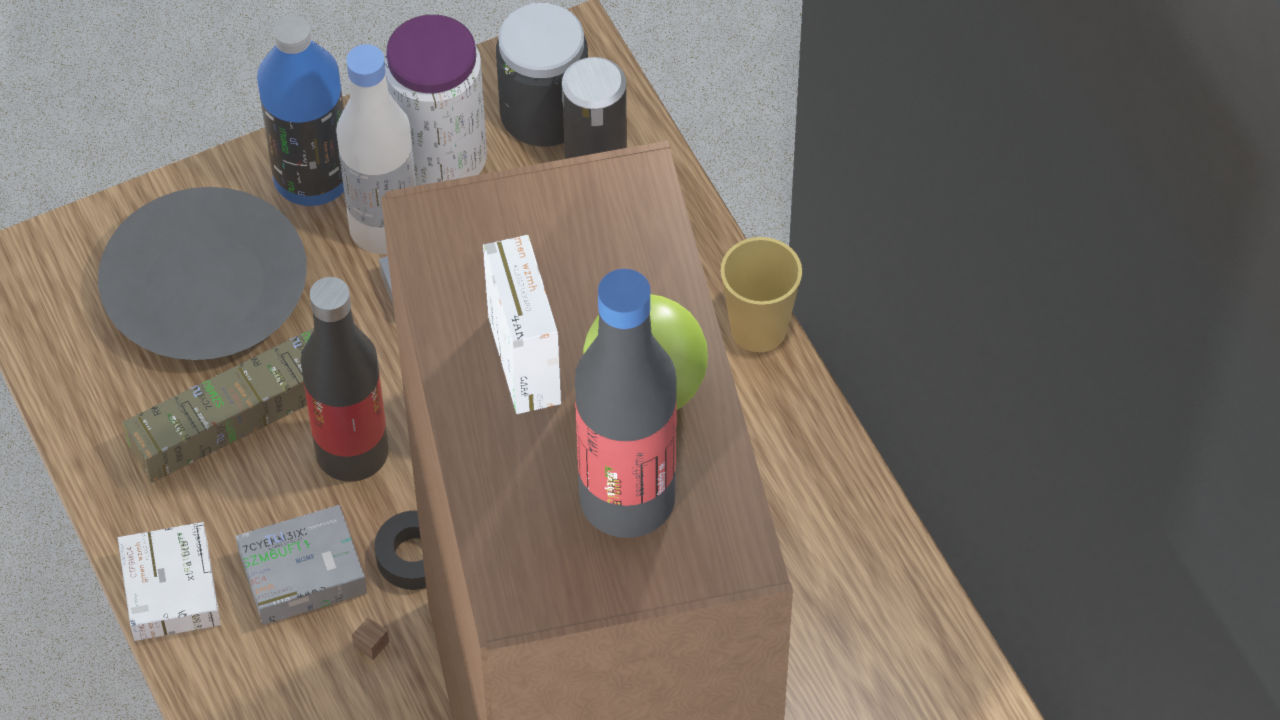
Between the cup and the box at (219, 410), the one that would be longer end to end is the box.
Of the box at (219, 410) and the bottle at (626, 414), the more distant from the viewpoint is the box.
